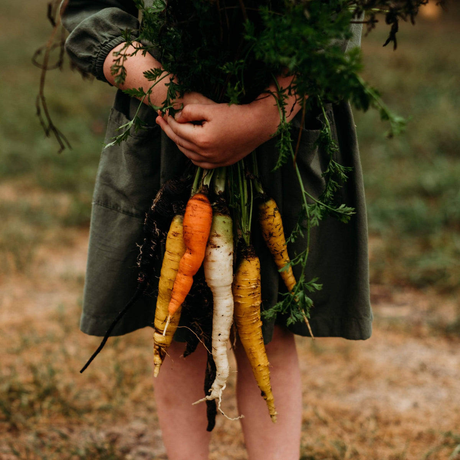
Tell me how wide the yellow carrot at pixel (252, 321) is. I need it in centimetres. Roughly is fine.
3 centimetres.

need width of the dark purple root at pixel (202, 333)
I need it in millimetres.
30 millimetres.

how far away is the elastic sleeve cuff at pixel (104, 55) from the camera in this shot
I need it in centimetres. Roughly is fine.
86 centimetres.

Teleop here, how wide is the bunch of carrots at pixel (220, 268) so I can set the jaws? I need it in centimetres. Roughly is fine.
19 centimetres.

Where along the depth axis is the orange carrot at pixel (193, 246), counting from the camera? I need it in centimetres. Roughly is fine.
85 centimetres.

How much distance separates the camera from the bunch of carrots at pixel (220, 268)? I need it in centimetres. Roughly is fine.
85 centimetres.

